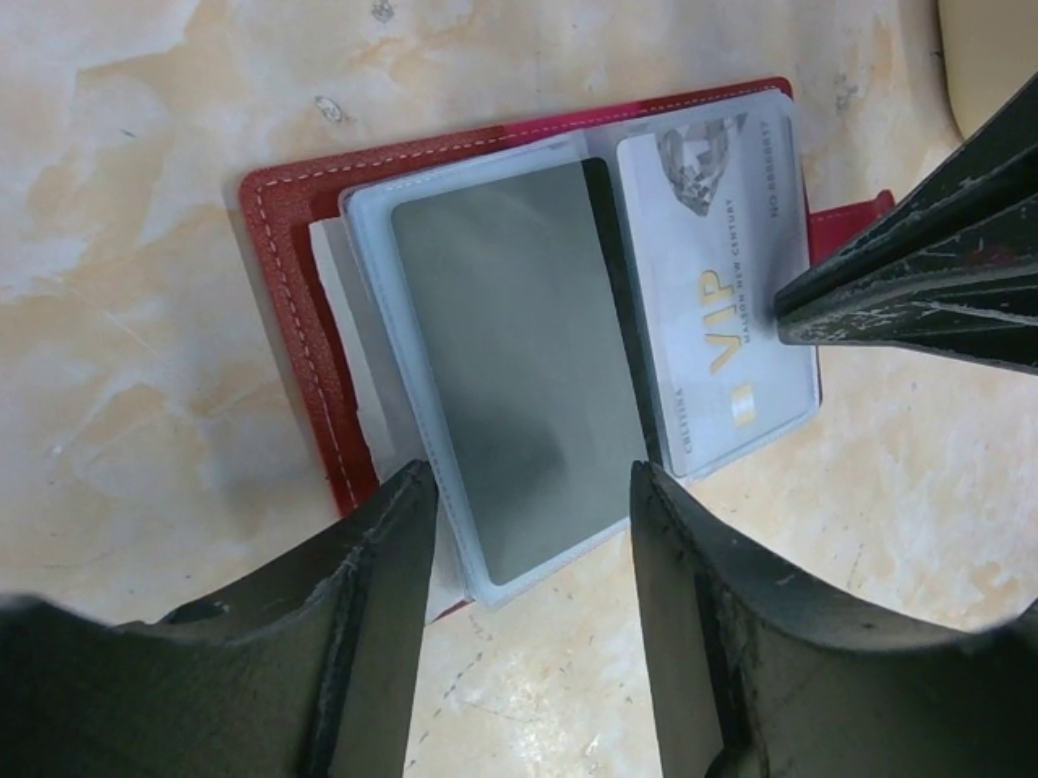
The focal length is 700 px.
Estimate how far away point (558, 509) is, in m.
0.16
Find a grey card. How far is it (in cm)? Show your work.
Position in the image: (503, 263)
Endpoints: (484, 184), (573, 548)
Apparent size = sqrt((573 - 484)^2 + (548 - 184)^2) = 375 px
Real size: about 8.5 cm
Distance = focal length * real size / apparent size = 700 * 8.5 / 375 = 15.9 cm
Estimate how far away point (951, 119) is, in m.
0.26
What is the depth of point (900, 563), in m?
0.28
